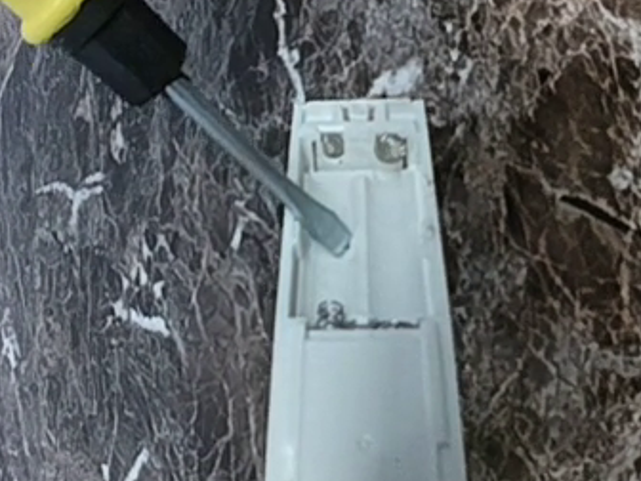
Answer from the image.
Q: What's the camera's distance to the point at (x=359, y=376) in cm? Answer in JSON.
A: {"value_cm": 9.8}
Q: Depth order question: does the point at (x=52, y=403) come after the remote control at (x=359, y=405) going away from the camera? Answer in JSON.
A: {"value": true}
Q: Depth to the point at (x=493, y=86), please. (Unit: cm) Answer in JSON.
A: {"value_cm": 14.7}
Q: Say which is nearer to the lens: the point at (x=205, y=426) or the point at (x=60, y=334). Answer in JSON.
A: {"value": "point at (x=205, y=426)"}
Q: I want to know how far the point at (x=103, y=292) is from the camera. (Unit: cm) Answer in JSON.
A: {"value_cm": 26.3}
Q: How far back from the lens is the point at (x=548, y=346) in cm? Answer in JSON.
A: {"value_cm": 13.9}
